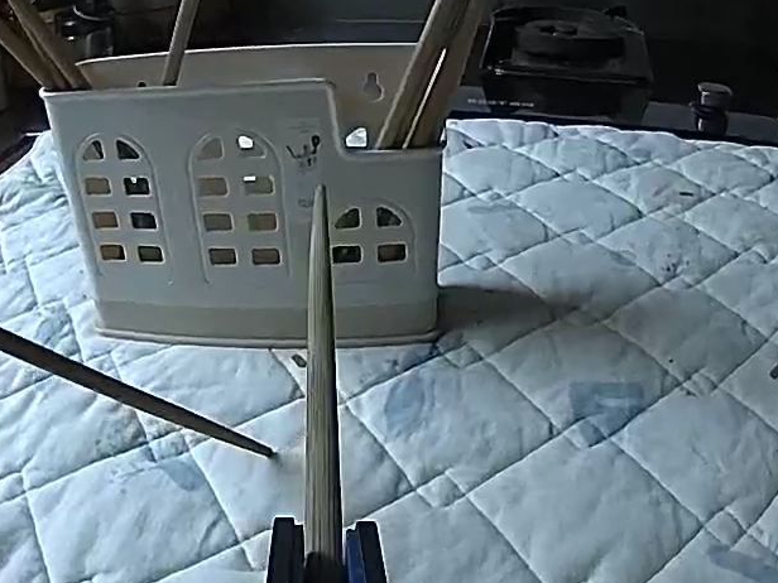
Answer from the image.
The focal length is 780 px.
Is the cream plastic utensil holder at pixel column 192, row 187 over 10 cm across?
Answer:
yep
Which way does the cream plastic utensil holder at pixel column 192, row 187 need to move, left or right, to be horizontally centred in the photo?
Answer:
right
